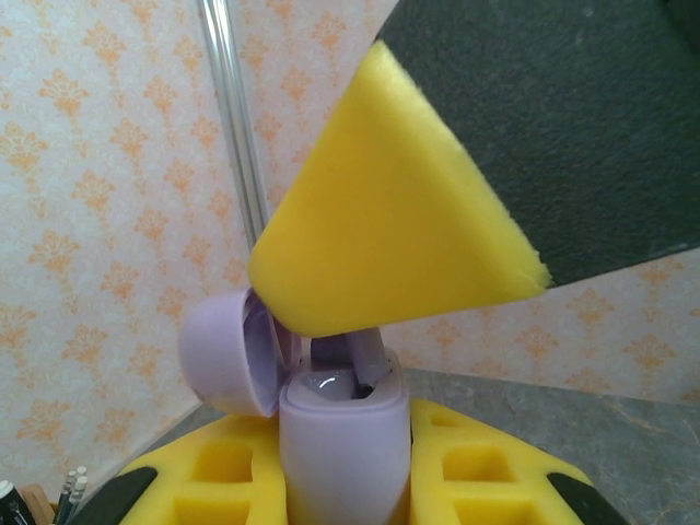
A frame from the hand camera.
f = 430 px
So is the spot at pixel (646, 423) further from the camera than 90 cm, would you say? Nope
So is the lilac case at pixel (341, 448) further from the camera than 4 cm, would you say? Yep
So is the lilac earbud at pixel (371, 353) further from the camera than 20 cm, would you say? Nope
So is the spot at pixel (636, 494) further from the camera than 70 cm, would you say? Nope
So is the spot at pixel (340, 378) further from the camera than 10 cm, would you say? Nope
